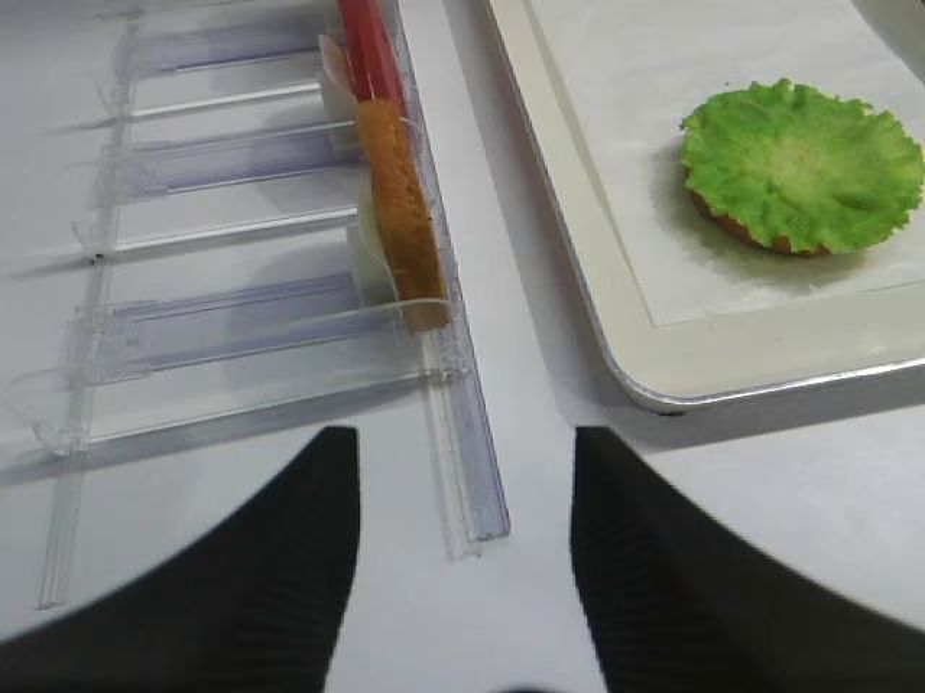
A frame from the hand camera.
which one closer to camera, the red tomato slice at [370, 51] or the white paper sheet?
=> The red tomato slice.
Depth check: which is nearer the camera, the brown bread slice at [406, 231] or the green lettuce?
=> The brown bread slice.
